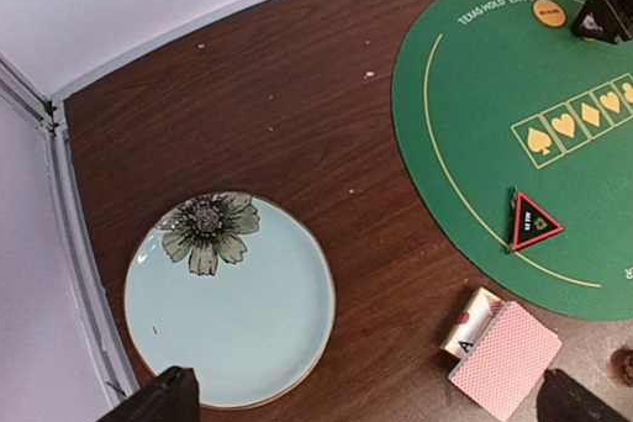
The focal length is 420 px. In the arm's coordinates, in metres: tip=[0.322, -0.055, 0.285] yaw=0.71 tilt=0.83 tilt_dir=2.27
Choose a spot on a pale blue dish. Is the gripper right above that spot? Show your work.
Pale blue dish: pixel (249, 323)
Going straight down, the gripper lands at: (362, 366)
Gap right in the image: about -0.101 m
Gap up in the image: about 0.034 m
Image right, in the arm's axes = (cos(yaw), sin(yaw)) = (cos(0.71), sin(0.71)) = (0.758, 0.652)
Image up, in the arm's axes = (-sin(yaw), cos(yaw)) = (-0.652, 0.758)
Move = gap right * image right + gap up * image up = -0.101 * (0.758, 0.652) + 0.034 * (-0.652, 0.758) = (-0.099, -0.040) m
New position = tip + move = (0.322, -0.055) + (-0.099, -0.040) = (0.223, -0.095) m
Distance to move = sqrt((-0.099)^2 + (-0.040)^2) = 0.107 m
Lined up (within 0.02 m)? 0.107 >= 0.02, so no
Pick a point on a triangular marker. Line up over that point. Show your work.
Triangular marker: pixel (536, 226)
Going straight down, the gripper lands at: (362, 366)
Gap right in the image: about 0.171 m
Gap up in the image: about 0.127 m
Image right, in the arm's axes = (cos(yaw), sin(yaw)) = (cos(0.71), sin(0.71)) = (0.758, 0.652)
Image up, in the arm's axes = (-sin(yaw), cos(yaw)) = (-0.652, 0.758)
Move = gap right * image right + gap up * image up = 0.171 * (0.758, 0.652) + 0.127 * (-0.652, 0.758) = (0.047, 0.208) m
New position = tip + move = (0.322, -0.055) + (0.047, 0.208) = (0.369, 0.153) m
Distance to move = sqrt(0.047^2 + 0.208^2) = 0.213 m
Lined up before the move (within 0.02 m)? 0.213 >= 0.02, so no
